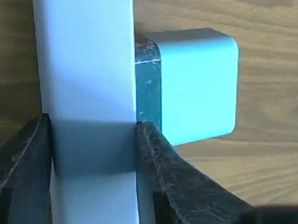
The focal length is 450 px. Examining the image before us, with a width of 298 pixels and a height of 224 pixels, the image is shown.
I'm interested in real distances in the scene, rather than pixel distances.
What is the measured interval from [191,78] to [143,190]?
0.159 feet

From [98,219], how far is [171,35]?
0.072m

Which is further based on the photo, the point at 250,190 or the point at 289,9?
the point at 250,190

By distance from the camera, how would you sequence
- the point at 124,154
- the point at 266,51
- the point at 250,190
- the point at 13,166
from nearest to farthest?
the point at 13,166 < the point at 124,154 < the point at 266,51 < the point at 250,190

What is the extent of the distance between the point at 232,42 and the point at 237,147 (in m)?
0.113

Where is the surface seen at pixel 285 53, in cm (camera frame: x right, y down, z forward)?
(8.2, -3.6, 27.4)

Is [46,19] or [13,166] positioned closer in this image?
[13,166]

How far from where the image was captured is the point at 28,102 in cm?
16.8

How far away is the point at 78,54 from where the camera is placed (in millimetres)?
127

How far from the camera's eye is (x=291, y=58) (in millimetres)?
279

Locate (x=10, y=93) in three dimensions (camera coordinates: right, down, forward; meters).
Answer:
(-0.051, -0.007, 0.162)

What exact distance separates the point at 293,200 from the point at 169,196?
0.264 meters

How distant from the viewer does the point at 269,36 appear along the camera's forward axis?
25.9 cm

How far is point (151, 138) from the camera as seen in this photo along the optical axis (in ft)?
0.408

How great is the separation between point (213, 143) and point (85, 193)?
0.118m

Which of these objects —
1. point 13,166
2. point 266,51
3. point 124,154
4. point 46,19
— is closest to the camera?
point 13,166

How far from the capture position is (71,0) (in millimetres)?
120

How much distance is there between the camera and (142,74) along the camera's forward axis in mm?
152

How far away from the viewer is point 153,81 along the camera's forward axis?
15.4 cm

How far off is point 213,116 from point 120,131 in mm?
44

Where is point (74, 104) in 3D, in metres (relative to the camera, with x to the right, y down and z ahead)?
(-0.022, -0.002, 0.133)

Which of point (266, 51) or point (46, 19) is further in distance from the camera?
point (266, 51)

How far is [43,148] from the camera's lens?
13.1 centimetres
